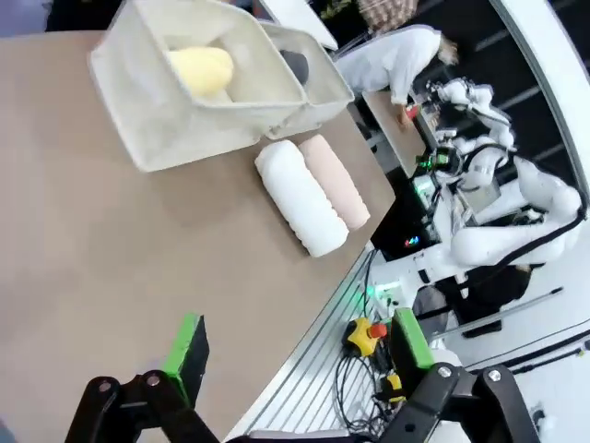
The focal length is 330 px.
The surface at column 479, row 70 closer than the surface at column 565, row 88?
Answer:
no
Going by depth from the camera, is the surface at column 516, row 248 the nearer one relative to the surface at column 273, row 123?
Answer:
no
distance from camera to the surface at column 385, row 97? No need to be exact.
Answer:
around 7 ft
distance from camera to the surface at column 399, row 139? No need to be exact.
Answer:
around 7 ft
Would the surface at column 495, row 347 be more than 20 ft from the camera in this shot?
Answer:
no
